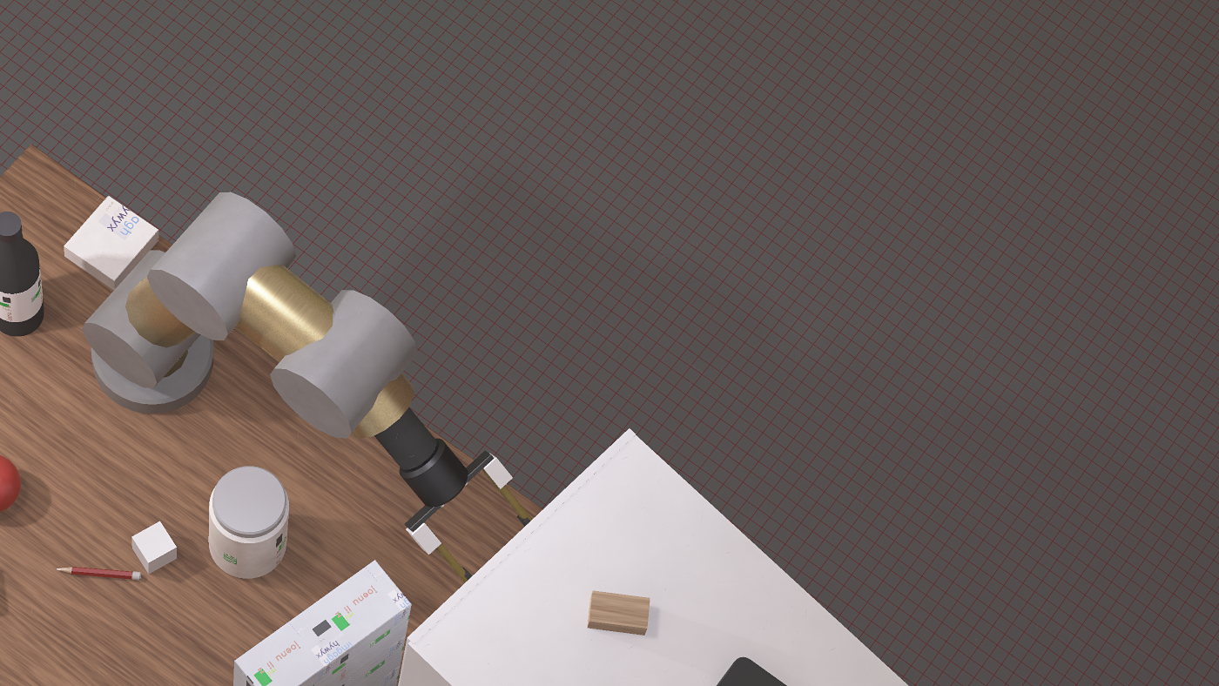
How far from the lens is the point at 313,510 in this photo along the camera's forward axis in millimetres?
3611

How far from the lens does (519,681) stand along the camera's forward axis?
119.05 inches

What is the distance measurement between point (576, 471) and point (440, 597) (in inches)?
42.76

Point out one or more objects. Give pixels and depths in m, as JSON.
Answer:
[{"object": "box", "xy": [111, 243], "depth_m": 3.686}]

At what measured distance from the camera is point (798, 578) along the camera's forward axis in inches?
182.29

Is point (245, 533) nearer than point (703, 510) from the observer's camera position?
No

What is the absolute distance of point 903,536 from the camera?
4.677 meters

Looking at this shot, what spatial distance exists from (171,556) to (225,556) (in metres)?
0.072

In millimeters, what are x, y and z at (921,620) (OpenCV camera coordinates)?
(453, 403, 4626)

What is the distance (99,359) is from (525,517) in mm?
545

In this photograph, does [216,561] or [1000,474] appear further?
[1000,474]

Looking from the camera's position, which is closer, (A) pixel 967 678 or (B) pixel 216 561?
(B) pixel 216 561

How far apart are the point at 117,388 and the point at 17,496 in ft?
0.551

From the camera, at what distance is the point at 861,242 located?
4.870 meters

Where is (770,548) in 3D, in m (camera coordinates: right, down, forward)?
(0.234, 0.299, 4.645)

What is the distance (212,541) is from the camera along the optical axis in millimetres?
3526

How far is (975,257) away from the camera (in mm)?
4883

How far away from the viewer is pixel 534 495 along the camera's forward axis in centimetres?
463.4
